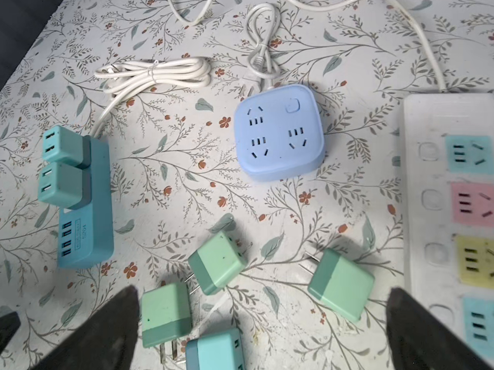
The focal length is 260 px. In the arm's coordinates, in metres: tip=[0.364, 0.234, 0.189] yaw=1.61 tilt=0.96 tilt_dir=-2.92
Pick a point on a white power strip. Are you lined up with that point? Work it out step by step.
White power strip: pixel (467, 270)
Spot straight below the gripper: (308, 295)
Offset right in the image ~ 0.126 m
Offset up in the image ~ 0.015 m
Image right, in the arm's axes = (cos(yaw), sin(yaw)) = (cos(1.61), sin(1.61)) = (-0.039, 0.999)
Image up, in the arm's axes = (-sin(yaw), cos(yaw)) = (-0.999, -0.039)
Move = offset right * image right + offset up * image up = 0.126 * (-0.039, 0.999) + 0.015 * (-0.999, -0.039) = (-0.020, 0.125) m
Goal = tip + move = (0.364, 0.234) + (-0.020, 0.125) = (0.344, 0.359) m
Length of the move = sqrt((-0.020)**2 + 0.125**2) = 0.127 m
Lined up (within 0.02 m)? 0.127 >= 0.02, so no
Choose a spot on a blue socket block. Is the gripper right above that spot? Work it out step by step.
Blue socket block: pixel (490, 317)
Spot straight below the gripper: (308, 295)
Offset right in the image ~ 0.132 m
Offset up in the image ~ -0.014 m
Image right, in the arm's axes = (cos(yaw), sin(yaw)) = (cos(1.61), sin(1.61)) = (-0.039, 0.999)
Image up, in the arm's axes = (-sin(yaw), cos(yaw)) = (-0.999, -0.039)
Move = offset right * image right + offset up * image up = 0.132 * (-0.039, 0.999) + (-0.014) * (-0.999, -0.039) = (0.009, 0.132) m
Goal = tip + move = (0.364, 0.234) + (0.009, 0.132) = (0.373, 0.366) m
Length of the move = sqrt(0.009**2 + 0.132**2) = 0.132 m
Lined up (within 0.02 m)? 0.132 >= 0.02, so no
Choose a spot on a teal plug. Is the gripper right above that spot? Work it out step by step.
Teal plug: pixel (218, 262)
Spot straight below the gripper: (308, 295)
Offset right in the image ~ -0.082 m
Offset up in the image ~ 0.028 m
Image right, in the arm's axes = (cos(yaw), sin(yaw)) = (cos(1.61), sin(1.61)) = (-0.039, 0.999)
Image up, in the arm's axes = (-sin(yaw), cos(yaw)) = (-0.999, -0.039)
Move = offset right * image right + offset up * image up = -0.082 * (-0.039, 0.999) + 0.028 * (-0.999, -0.039) = (-0.025, -0.083) m
Goal = tip + move = (0.364, 0.234) + (-0.025, -0.083) = (0.339, 0.151) m
Length of the move = sqrt((-0.025)**2 + (-0.083)**2) = 0.087 m
Lined up (within 0.02 m)? 0.087 >= 0.02, so no
